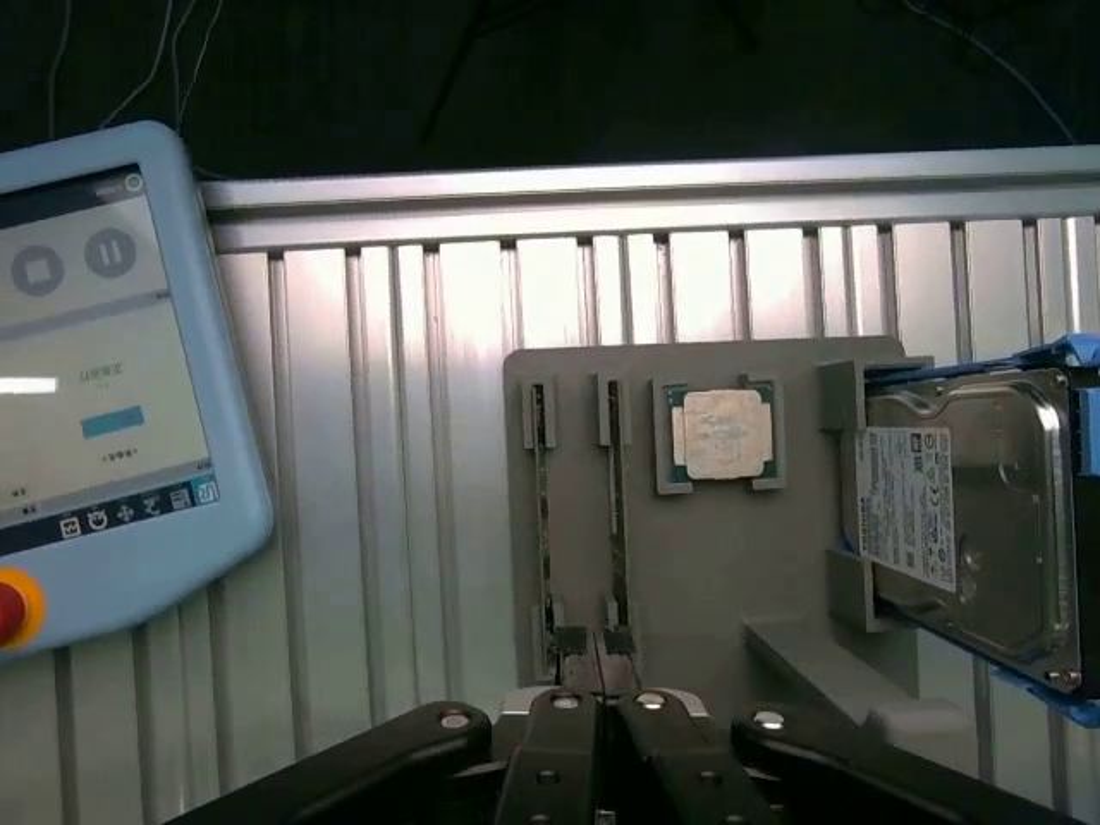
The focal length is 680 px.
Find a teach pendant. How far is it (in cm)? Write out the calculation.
Position in the image: (103, 380)
Edge pixels: (136, 124), (136, 623)
Apparent size = 623 - 124 = 499 px
Actual size ~ 23.1 cm
Distance from the camera = focal length * actual size / apparent size = 680 * 23.1 / 499 = 31.5 cm
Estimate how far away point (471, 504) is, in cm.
34.5
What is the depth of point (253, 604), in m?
0.342
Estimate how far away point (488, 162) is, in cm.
114.7
